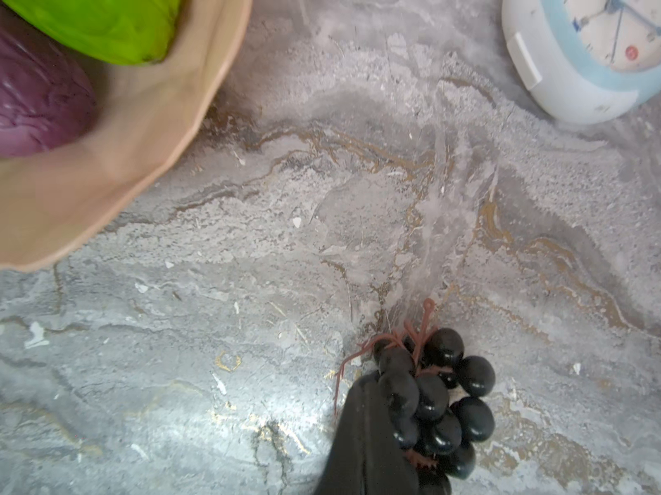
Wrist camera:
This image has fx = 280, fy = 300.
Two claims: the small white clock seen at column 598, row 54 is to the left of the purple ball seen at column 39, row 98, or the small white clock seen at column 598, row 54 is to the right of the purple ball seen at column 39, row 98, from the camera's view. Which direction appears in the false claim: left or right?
left
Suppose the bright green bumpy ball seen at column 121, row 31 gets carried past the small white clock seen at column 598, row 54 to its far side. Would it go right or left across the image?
right
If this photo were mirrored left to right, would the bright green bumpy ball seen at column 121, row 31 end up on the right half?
yes
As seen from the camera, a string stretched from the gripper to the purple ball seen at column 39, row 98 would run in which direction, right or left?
left
